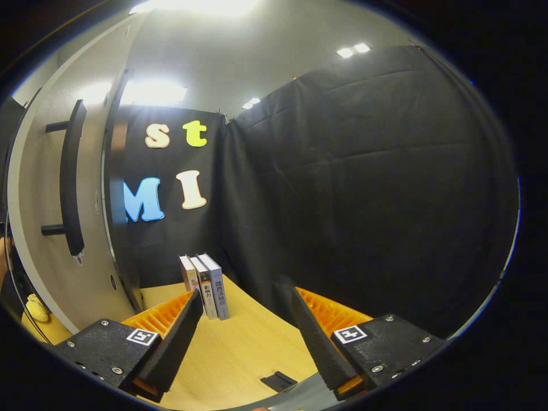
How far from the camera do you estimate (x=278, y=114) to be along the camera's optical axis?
2.900 ft

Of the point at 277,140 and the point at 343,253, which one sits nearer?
the point at 343,253

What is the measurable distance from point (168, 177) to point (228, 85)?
228.4 centimetres

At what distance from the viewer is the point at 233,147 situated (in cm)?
125.4

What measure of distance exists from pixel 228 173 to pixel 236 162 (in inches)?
3.87

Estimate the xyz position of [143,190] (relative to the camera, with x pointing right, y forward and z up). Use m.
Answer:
(-0.782, 0.902, 0.111)

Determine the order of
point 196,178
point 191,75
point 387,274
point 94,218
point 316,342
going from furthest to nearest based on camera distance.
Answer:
point 191,75, point 196,178, point 387,274, point 94,218, point 316,342

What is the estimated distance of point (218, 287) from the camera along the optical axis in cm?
48.8

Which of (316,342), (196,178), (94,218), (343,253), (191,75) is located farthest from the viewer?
(191,75)

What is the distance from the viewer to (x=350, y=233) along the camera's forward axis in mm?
651

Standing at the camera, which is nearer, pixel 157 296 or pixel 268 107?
pixel 157 296

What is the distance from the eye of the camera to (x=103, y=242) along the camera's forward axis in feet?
0.810

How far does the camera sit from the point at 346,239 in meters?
0.663

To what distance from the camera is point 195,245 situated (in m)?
1.058

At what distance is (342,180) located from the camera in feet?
2.172

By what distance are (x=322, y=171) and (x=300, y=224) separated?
11.51 inches

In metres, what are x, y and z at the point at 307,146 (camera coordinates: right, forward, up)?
(0.157, 0.764, 0.293)

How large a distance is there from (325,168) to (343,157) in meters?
0.097

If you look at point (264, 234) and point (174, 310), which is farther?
point (264, 234)

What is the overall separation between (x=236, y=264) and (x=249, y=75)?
273.7 cm

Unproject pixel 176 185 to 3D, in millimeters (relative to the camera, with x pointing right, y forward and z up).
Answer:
(-620, 1051, 149)

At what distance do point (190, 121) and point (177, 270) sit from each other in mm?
1242

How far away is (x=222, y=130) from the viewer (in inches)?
53.29
